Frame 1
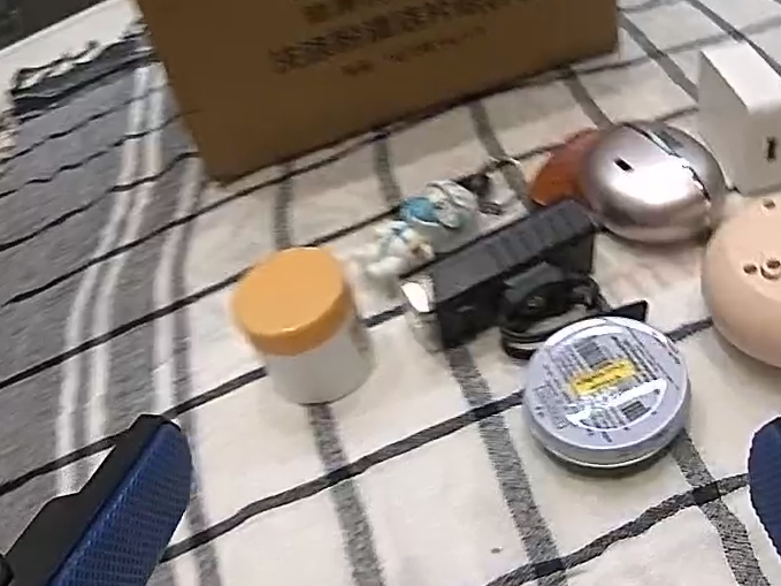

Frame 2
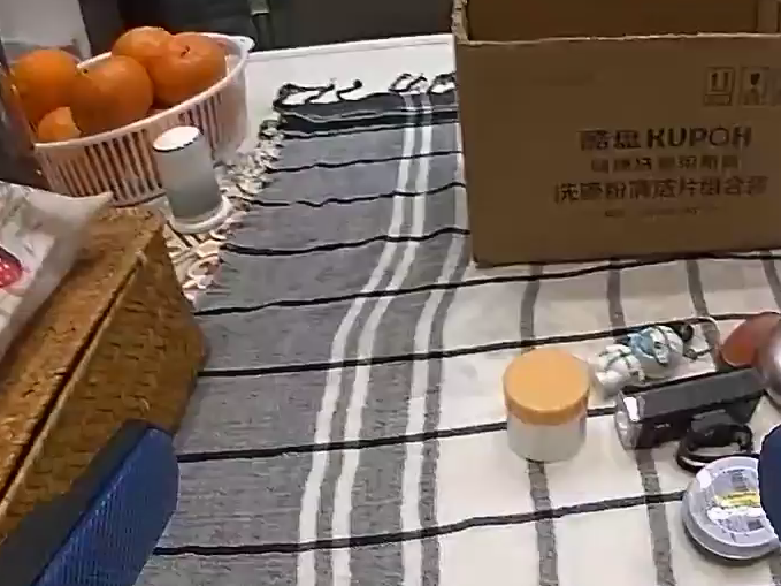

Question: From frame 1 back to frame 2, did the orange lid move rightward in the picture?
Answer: Yes.

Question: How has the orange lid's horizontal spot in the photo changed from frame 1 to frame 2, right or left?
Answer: Right.

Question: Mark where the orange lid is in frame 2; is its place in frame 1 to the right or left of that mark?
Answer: Left.

